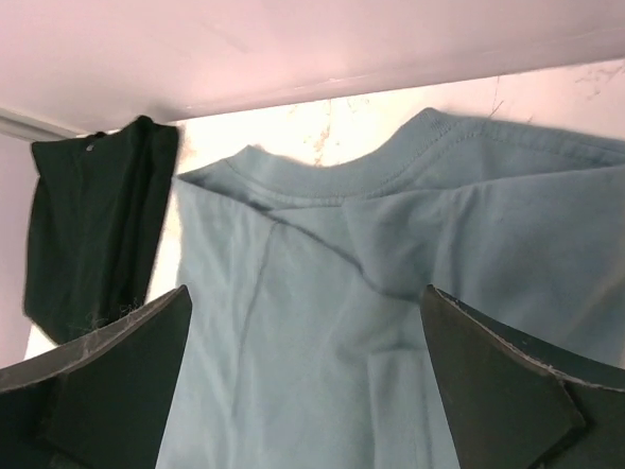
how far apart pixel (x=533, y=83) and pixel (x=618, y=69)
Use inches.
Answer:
1.2
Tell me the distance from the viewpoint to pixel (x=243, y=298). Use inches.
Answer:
10.9
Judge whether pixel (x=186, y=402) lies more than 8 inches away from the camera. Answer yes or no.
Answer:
Yes.
